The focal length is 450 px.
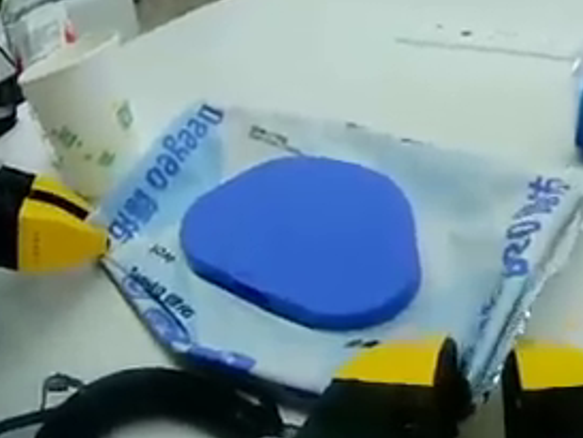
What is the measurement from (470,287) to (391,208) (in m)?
0.048

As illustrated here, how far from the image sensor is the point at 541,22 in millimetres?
344

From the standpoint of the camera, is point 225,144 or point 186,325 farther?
point 225,144

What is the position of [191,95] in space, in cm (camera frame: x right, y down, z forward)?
(-9.2, -10.1, 38.1)

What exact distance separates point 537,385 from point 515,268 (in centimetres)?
5.0

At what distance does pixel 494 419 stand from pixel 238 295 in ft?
0.321

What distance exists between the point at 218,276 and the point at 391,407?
4.09 inches

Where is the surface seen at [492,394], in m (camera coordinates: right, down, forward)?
(0.055, 0.055, 0.120)

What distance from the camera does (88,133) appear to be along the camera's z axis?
247 millimetres

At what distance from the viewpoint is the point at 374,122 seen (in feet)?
0.868

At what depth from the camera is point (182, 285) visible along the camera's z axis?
0.184m

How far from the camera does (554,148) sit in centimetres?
19.9

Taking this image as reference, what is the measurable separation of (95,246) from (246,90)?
7.71 inches

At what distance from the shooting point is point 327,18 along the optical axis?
0.482 m

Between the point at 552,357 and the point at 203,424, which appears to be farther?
the point at 203,424

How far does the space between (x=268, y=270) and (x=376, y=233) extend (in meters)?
0.042

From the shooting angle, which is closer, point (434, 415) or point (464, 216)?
point (434, 415)

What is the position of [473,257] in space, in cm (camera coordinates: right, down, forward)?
(6.1, 1.4, 14.6)

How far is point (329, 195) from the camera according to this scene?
186 millimetres

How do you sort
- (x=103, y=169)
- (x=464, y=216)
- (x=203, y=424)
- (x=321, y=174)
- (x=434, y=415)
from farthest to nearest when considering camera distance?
(x=103, y=169) > (x=321, y=174) > (x=464, y=216) > (x=203, y=424) > (x=434, y=415)

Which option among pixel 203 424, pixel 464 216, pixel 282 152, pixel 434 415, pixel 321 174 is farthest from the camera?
pixel 282 152

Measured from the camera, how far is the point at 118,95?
25.9 centimetres

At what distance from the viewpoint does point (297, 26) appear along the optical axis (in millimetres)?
477
